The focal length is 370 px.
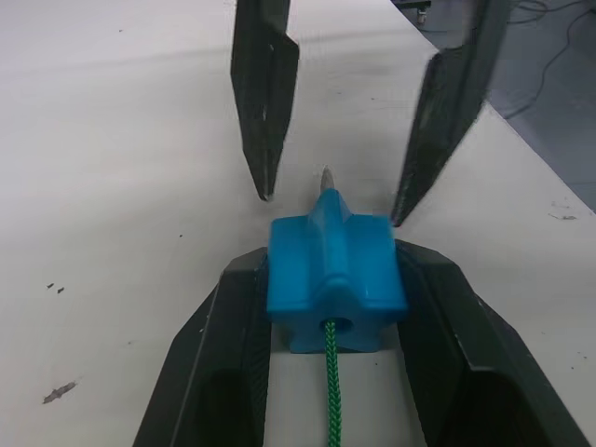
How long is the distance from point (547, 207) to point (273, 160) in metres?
0.096

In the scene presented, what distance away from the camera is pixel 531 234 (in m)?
0.118

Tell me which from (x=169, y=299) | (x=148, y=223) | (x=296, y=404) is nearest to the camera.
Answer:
(x=296, y=404)

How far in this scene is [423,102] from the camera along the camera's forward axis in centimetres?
9.7

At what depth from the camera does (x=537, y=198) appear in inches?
5.09

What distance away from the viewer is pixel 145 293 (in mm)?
110

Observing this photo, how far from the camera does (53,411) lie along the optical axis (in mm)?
89

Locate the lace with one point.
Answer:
[330,390]

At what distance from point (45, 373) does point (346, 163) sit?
11.7 centimetres

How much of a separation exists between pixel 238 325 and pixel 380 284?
1.25 inches

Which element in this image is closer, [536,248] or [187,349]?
[187,349]

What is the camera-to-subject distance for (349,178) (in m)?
0.138

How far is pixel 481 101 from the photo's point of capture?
3.78 inches

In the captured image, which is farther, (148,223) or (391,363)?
(148,223)

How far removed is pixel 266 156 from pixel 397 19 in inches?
7.66

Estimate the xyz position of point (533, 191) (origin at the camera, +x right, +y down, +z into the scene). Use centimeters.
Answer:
(8.5, -1.1, 13.2)

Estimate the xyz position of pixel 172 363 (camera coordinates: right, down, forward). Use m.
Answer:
(-0.021, 0.024, 0.062)

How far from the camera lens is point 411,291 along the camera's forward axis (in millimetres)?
77

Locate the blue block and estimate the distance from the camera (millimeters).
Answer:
(335,285), 72 millimeters
